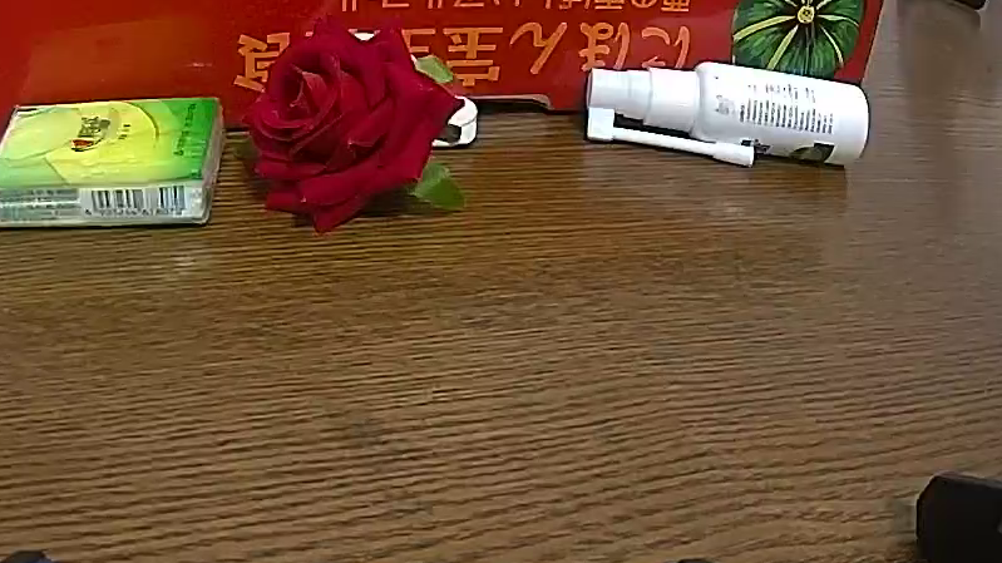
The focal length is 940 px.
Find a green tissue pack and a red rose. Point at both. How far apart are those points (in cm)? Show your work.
Green tissue pack: pixel (75, 161), depth ≈ 24.0 cm
Red rose: pixel (348, 121), depth ≈ 23.6 cm
Difference in the image plane ≈ 7.4 cm
Depth difference = 24.0 - 23.6 = 0.4 cm
Distance = √(difference in the image plane² + depth difference²) = √(7.4² + 0.4²) = 7.4 cm
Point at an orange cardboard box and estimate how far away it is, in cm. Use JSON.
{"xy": [62, 8], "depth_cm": 25.6}
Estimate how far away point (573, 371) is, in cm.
20.5
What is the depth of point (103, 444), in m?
0.184
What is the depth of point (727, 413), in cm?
19.3
